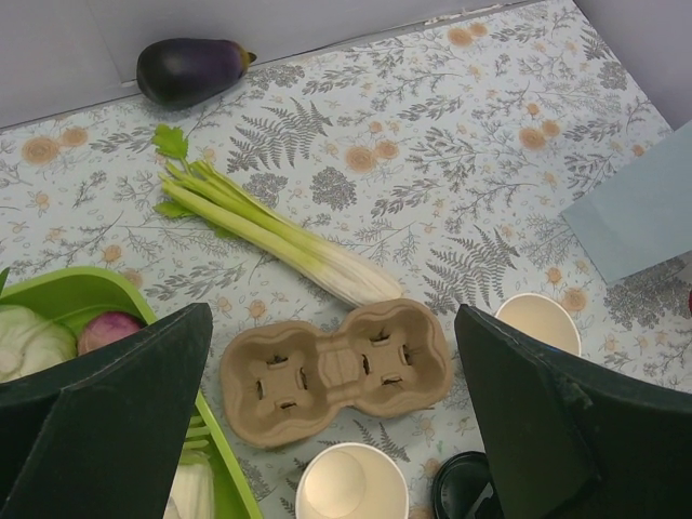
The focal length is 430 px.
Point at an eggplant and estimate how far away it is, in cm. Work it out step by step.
Position in the image: (188, 70)
Edge pixels: (136, 74), (244, 74)
Size in the image = 244 - 136 = 108 px
Actual size ~ 13.0 cm
Depth = focal length * actual size / size in the image = 430 * 13.0 / 108 = 51.8 cm
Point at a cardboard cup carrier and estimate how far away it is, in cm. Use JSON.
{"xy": [335, 373], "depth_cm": 38.9}
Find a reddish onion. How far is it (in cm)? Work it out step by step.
Position in the image: (108, 330)
Edge pixels: (78, 341), (134, 316)
Size in the image = sqrt((134 - 78)**2 + (341 - 316)**2) = 61 px
Actual size ~ 5.3 cm
Depth = focal length * actual size / size in the image = 430 * 5.3 / 61 = 37.4 cm
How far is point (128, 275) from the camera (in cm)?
46.3
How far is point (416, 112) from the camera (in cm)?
59.8
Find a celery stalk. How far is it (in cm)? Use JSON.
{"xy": [270, 231], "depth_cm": 47.5}
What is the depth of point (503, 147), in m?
0.60
